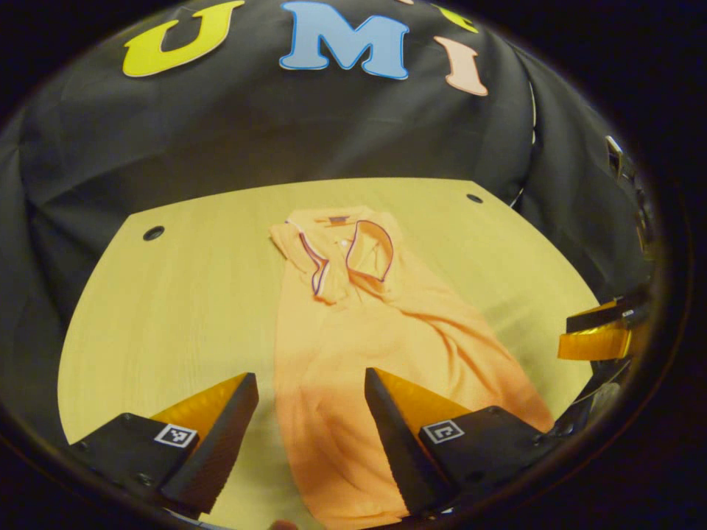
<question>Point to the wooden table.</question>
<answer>183,294</answer>
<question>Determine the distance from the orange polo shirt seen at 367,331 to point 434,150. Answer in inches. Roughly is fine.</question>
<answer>26 inches</answer>
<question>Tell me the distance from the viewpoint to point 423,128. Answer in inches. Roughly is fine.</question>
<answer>22 inches</answer>
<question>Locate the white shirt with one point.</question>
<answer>No white shirt in view</answer>
